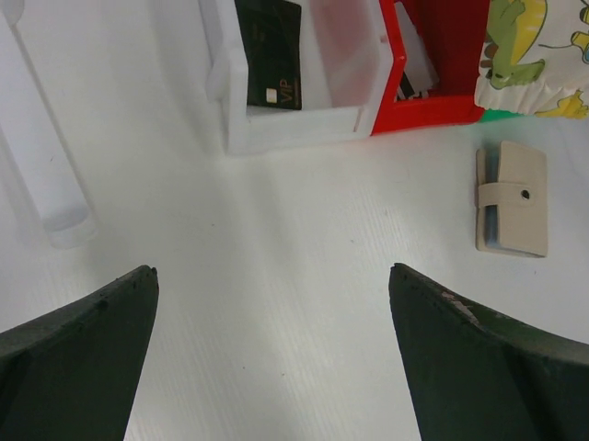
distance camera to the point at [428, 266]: 366 millimeters
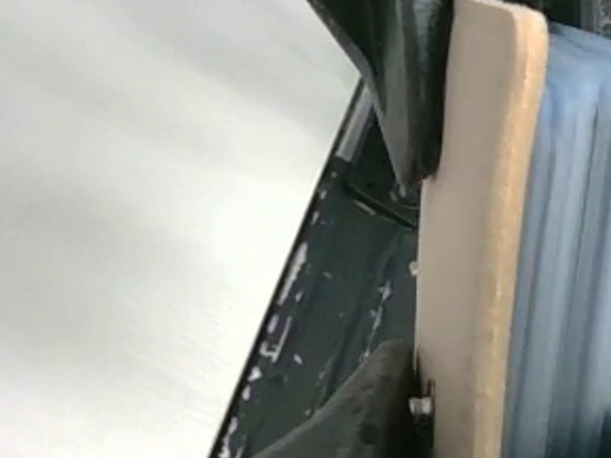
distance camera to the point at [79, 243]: 520 millimeters
